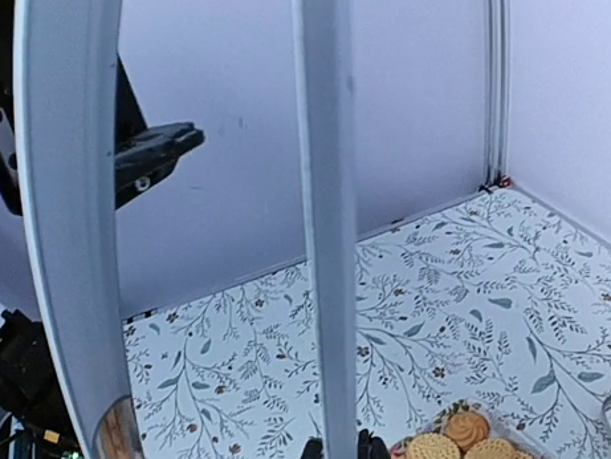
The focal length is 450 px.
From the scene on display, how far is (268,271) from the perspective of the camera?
72.3 centimetres

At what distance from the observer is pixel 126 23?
48.5cm

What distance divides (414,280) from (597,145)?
0.337 meters

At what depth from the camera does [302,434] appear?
41.5 cm

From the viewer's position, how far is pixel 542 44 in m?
0.583

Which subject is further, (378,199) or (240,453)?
(378,199)

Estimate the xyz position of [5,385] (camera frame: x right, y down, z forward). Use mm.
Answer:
(-298, 153, 363)

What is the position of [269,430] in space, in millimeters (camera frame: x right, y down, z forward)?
(-38, 202, 424)

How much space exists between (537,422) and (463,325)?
0.152m

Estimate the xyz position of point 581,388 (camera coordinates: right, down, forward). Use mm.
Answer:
(281, 166, 385)

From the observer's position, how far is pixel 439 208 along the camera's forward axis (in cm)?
71.0

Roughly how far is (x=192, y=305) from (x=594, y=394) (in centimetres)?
51.0

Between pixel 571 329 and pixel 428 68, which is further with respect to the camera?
pixel 428 68

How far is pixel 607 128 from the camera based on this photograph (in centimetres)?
52.1

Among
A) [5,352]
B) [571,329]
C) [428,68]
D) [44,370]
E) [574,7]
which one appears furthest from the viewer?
[428,68]

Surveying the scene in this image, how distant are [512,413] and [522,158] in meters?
0.486

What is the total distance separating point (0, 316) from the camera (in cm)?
37.8

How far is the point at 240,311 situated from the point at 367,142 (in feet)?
1.039

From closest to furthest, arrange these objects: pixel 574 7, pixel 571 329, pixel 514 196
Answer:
pixel 571 329 < pixel 574 7 < pixel 514 196

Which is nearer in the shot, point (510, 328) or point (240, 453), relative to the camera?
point (240, 453)

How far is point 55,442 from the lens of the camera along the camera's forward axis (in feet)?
1.230

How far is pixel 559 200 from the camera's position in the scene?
0.661 meters

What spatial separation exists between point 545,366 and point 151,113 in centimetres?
56.1
